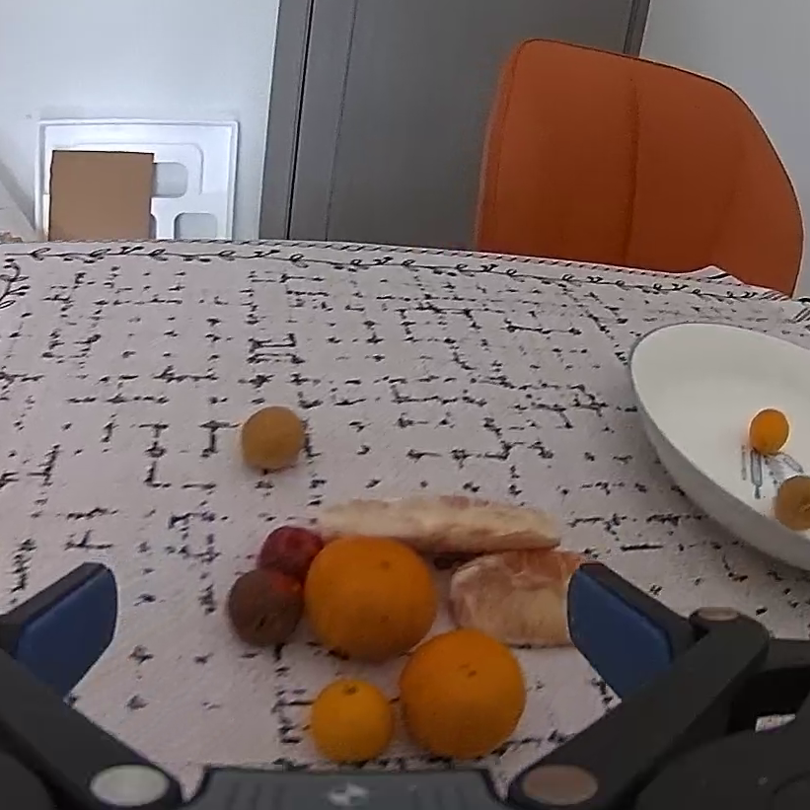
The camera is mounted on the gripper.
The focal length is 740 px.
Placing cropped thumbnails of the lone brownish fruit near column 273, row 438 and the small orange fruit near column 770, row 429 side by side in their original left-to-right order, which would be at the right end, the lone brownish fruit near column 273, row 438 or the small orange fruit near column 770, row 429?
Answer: The small orange fruit
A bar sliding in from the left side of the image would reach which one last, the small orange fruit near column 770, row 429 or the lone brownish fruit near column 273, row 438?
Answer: The small orange fruit
